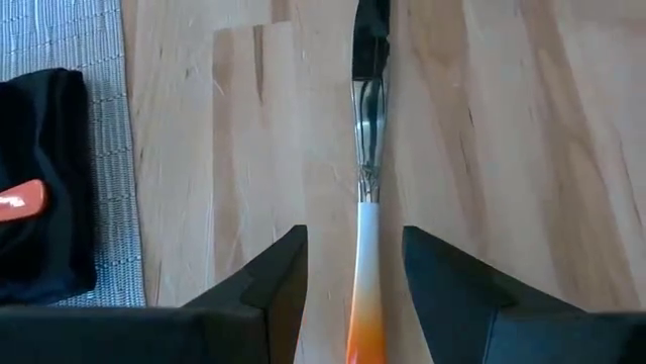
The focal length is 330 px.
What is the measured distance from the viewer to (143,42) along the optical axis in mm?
175

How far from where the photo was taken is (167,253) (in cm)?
14.9

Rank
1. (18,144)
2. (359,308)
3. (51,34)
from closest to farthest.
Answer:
(359,308)
(18,144)
(51,34)

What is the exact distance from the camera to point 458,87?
15.5 centimetres

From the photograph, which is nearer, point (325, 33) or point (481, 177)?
point (481, 177)

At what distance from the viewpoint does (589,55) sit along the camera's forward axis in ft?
0.505

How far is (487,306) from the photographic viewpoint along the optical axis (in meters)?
0.061

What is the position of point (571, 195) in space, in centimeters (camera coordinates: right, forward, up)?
(10.7, 14.0, -0.5)

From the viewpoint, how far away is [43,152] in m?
0.149

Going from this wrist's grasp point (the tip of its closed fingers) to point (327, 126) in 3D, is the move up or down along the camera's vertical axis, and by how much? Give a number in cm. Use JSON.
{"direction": "up", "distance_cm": 4.7}

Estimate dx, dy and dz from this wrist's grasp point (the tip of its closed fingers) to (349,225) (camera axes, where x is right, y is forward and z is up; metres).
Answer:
(0.001, 0.036, 0.001)

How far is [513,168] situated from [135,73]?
19.3cm

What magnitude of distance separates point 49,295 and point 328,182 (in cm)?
12.9

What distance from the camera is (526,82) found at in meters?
0.153

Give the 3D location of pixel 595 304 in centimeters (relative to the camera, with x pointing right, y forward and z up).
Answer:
(10.9, 13.0, -4.8)

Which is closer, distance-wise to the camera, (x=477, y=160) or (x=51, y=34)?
(x=477, y=160)

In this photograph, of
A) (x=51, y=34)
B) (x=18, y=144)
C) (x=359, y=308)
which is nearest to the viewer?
(x=359, y=308)

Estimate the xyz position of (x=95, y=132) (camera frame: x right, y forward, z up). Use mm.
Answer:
(-118, 165, 27)

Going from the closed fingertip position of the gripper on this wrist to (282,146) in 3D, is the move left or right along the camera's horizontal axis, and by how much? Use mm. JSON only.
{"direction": "left", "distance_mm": 31}

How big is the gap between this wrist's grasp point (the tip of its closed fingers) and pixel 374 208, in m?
0.036

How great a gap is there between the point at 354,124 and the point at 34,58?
181 millimetres

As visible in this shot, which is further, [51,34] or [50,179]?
[51,34]

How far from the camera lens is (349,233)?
0.474ft

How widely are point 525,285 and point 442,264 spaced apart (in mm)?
17

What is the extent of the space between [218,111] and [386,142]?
0.275 feet

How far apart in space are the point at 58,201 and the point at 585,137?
23.9 centimetres

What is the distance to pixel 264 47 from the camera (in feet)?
0.553
